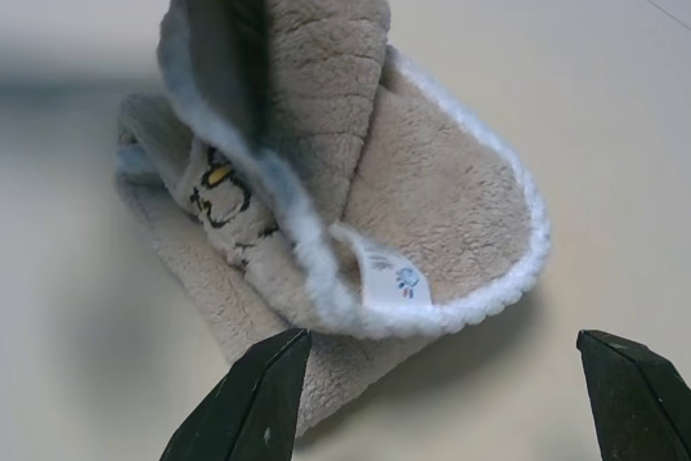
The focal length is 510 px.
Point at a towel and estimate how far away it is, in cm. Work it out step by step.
Location: (380, 224)
Opposite edges: (168, 265), (439, 85)
Size in the image = √((439 − 168)² + (265 − 85)²) = 325 px
True size ≈ 12.3 cm
Distance from the camera = focal length × true size ÷ size in the image = 510 × 12.3 ÷ 325 = 19.3 cm
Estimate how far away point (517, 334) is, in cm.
19.4
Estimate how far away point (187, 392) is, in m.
0.157
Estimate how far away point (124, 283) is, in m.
0.173
